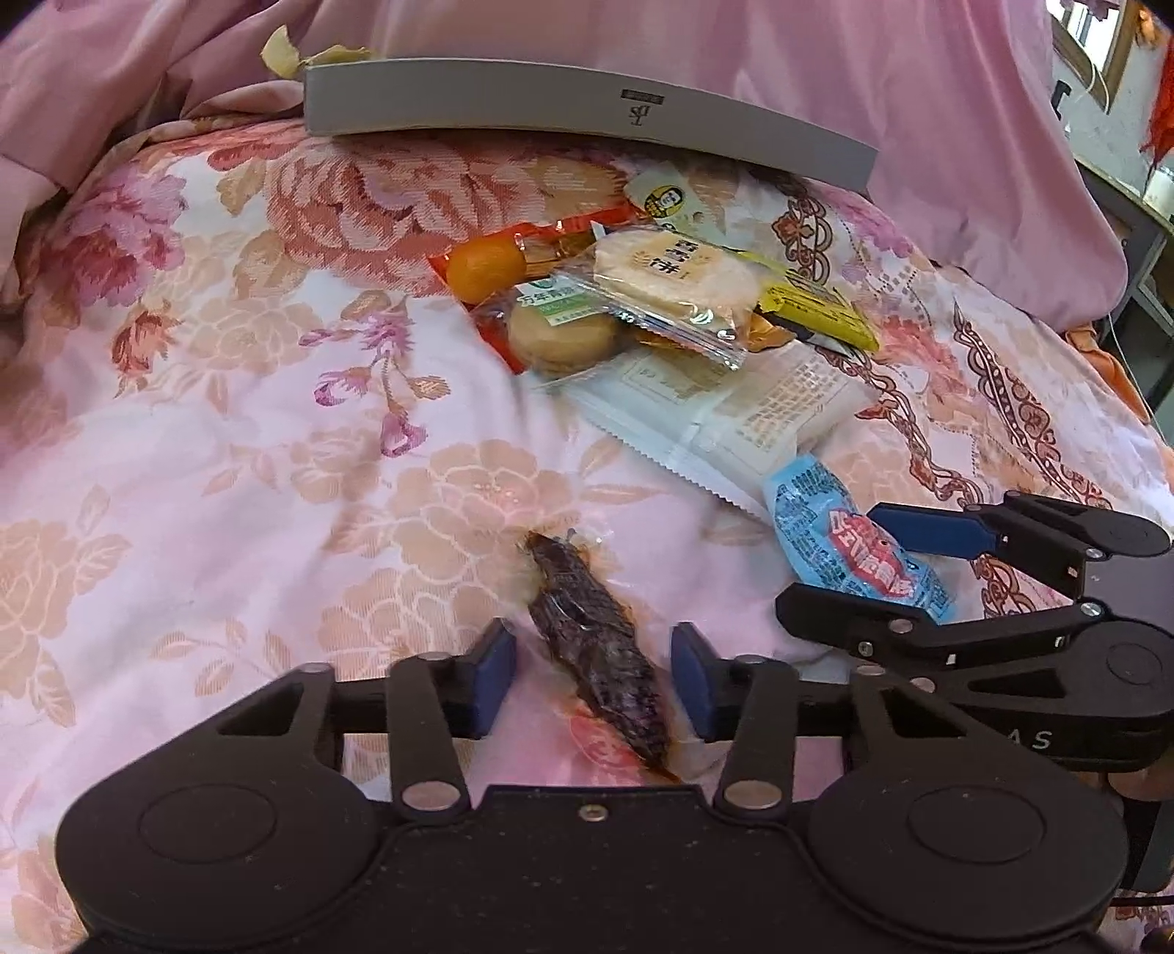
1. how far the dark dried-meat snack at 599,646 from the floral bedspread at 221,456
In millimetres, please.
146 millimetres
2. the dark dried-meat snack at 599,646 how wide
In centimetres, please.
2.1 centimetres
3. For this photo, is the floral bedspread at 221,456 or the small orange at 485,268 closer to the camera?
the floral bedspread
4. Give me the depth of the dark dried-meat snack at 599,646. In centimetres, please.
14.2 centimetres
